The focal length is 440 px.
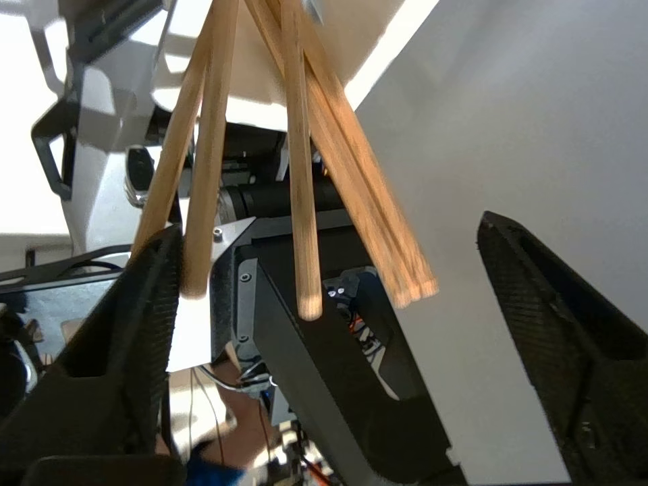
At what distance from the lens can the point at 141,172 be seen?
41.0 cm

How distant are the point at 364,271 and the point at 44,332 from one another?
0.288 m

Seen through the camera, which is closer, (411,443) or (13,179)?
(411,443)

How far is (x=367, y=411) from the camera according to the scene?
0.309m

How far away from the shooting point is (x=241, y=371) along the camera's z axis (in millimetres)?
495

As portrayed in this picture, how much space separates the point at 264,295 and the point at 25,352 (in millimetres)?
209

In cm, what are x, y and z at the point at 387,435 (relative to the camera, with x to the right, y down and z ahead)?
(4.2, 13.2, 29.9)

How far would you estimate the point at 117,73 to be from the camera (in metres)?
0.463

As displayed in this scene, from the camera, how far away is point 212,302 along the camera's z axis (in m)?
0.407

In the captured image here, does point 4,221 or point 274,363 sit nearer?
point 274,363

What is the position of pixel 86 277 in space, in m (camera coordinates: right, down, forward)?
(-0.198, 0.029, 0.349)

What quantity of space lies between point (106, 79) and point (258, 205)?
0.223 meters

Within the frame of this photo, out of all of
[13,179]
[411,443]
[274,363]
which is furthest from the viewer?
[13,179]

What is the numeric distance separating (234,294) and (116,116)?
26.6 centimetres

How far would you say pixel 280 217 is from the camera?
44.8cm

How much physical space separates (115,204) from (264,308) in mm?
316

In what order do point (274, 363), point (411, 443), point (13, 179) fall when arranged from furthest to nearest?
point (13, 179) > point (274, 363) > point (411, 443)

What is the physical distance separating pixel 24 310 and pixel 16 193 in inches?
28.37

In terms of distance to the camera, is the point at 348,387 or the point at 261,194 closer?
the point at 348,387

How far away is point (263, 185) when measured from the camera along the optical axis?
479 mm

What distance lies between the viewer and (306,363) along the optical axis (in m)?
0.344

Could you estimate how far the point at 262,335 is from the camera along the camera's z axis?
42.3 centimetres

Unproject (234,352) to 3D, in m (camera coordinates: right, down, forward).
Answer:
(-0.100, 0.120, 0.474)
